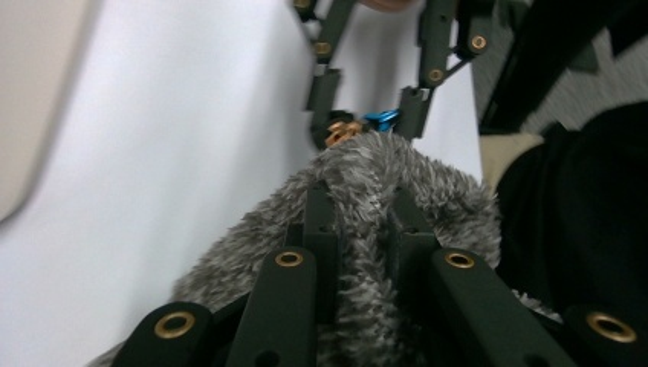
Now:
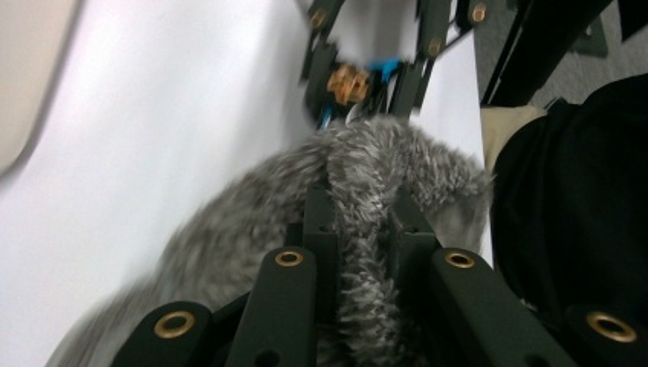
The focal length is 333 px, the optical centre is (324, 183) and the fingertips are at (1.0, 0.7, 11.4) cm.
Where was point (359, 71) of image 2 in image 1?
[357, 120]
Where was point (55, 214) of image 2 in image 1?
[56, 263]
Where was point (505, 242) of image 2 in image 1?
[508, 275]
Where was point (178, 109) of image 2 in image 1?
[178, 150]
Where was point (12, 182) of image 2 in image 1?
[13, 230]
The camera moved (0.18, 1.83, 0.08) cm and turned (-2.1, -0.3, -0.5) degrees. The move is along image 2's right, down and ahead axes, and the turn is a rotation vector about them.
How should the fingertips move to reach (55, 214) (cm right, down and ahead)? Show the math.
Same point in image 1: (56, 263)
Lens distortion: small
With the camera's turn undone = (56, 263) rotated by (2.1, 0.3, 0.5) degrees = (60, 248)
Disparity in y = 248 - 214 = 34 px
Pixels from centre = 248 - 183 = 65 px
Depth = (focal length * move down - pixels from centre * move ahead) / disparity = (333 * 1.83 - 65 * 0.08) / 34 = (609.39 - 5.2) / 34 = 604.19 / 34 = 17.8 cm
Right of the camera = (x - centre x) * depth / focal length = (55 - 324) * 17.8 / 333 = -14.4 cm
Down from the camera = (y - centre y) * depth / focal length = (214 - 183) * 17.8 / 333 = 1.7 cm
Offset = (right, down, depth) - fingertips = (-14.4, 1.7, 17.8) - (1.0, 0.7, 11.4) = (-15.4, 1.0, 6.4) cm
If I closed now, would that point be between the fingertips? no
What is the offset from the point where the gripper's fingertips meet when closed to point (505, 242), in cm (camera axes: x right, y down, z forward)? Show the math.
Same point in image 1: (508, 275)
Lens distortion: small
With the camera's turn undone = (508, 275) rotated by (2.1, 0.3, 0.5) degrees = (508, 264)
Disparity in y = 264 - 242 = 22 px
Pixels from centre = 264 - 183 = 81 px
Depth = (focal length * move down - pixels from centre * move ahead) / disparity = (333 * 1.83 - 81 * 0.08) / 22 = (609.39 - 6.48) / 22 = 602.91 / 22 = 27.4 cm
Right of the camera = (x - centre x) * depth / focal length = (505 - 324) * 27.4 / 333 = 14.9 cm
Down from the camera = (y - centre y) * depth / focal length = (242 - 183) * 27.4 / 333 = 4.9 cm
Offset = (right, down, depth) - fingertips = (14.9, 4.9, 27.4) - (1.0, 0.7, 11.4) = (13.9, 4.2, 16.0) cm
If I closed now, would that point be between the fingertips? no
